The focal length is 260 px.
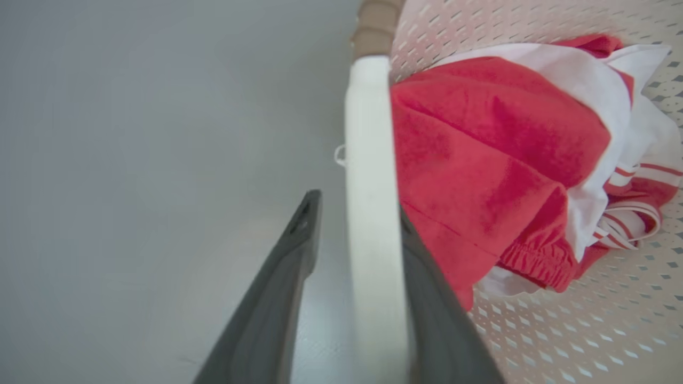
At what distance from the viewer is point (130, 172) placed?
0.719ft

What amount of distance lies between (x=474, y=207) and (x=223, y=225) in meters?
0.198

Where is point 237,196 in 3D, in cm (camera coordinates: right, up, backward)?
(-9.0, -1.1, -22.6)

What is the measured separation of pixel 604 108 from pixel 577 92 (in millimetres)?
15

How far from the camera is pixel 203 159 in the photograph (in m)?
0.220

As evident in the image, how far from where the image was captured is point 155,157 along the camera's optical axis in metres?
0.218

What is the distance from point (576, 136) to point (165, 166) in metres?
0.281

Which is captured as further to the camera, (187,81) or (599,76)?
(187,81)

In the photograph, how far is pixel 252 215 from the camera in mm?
229

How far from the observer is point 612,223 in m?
0.175

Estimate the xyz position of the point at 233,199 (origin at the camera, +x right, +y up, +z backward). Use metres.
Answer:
(-0.092, -0.014, -0.226)

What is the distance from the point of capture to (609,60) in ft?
0.493

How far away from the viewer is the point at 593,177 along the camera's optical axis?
0.137 metres

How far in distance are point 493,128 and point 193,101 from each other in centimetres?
22.1

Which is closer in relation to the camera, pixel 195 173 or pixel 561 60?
pixel 561 60

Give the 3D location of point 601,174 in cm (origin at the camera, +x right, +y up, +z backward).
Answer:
(14.4, 0.5, -13.7)

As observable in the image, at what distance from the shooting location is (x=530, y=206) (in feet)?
0.387

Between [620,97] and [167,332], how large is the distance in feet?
1.205

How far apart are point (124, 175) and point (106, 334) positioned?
0.150 metres

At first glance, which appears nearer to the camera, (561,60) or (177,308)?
(561,60)

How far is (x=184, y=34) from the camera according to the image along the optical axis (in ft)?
0.698
